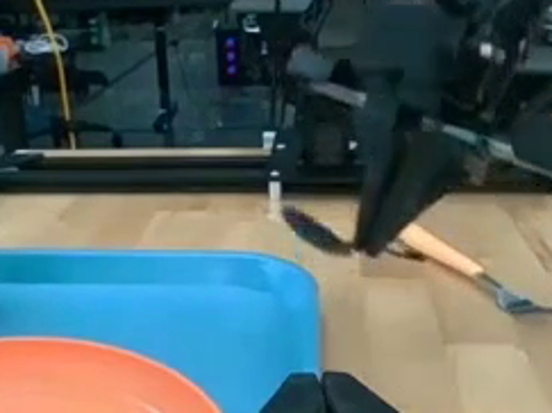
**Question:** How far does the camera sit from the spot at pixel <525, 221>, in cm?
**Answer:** Depth: 69.7 centimetres.

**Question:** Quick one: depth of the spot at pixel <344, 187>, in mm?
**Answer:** Roughly 778 millimetres from the viewpoint.

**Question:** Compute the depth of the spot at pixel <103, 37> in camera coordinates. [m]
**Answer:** The spot at pixel <103, 37> sits about 3.604 metres away.

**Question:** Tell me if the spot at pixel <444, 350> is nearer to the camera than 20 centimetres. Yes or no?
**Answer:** no

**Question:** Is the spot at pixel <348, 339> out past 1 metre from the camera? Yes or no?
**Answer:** no

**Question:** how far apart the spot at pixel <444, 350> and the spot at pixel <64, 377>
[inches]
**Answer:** Best guess: 9.3 inches.

